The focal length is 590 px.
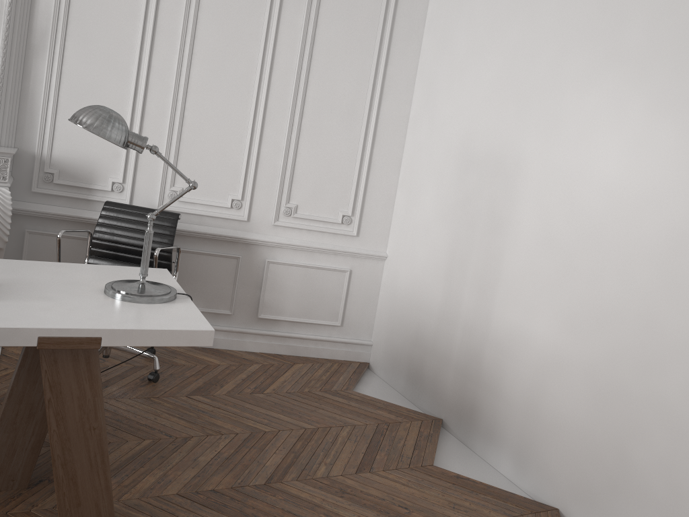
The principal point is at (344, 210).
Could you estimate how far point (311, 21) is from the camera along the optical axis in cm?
393

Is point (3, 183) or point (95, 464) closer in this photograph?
point (95, 464)

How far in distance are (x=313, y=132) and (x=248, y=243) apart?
87 cm

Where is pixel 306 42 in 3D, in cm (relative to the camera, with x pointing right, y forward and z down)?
(-25, 394, -111)

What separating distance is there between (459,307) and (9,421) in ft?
7.50

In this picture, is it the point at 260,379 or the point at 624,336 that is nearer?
the point at 624,336

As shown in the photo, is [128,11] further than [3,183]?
Yes

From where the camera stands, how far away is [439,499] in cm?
261

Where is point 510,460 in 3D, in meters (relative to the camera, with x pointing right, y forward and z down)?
(0.83, 2.97, 1.25)

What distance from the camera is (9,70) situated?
140 inches

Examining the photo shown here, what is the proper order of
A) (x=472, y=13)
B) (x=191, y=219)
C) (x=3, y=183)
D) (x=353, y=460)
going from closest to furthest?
(x=353, y=460)
(x=3, y=183)
(x=472, y=13)
(x=191, y=219)

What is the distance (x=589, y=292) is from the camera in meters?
2.66

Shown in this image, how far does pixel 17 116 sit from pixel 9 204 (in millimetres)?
690

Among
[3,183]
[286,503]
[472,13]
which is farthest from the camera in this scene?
[472,13]

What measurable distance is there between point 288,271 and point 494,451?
174 cm

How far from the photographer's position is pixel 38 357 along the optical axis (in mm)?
2165

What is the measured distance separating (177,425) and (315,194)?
1.76m

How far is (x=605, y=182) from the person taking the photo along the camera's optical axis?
2648 millimetres

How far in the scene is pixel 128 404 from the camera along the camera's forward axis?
119 inches

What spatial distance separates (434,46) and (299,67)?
905 mm

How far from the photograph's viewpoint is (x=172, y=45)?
3.78 metres

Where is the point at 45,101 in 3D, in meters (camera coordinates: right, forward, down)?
(-1.84, 3.67, -0.67)

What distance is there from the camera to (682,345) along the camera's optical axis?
2.26m
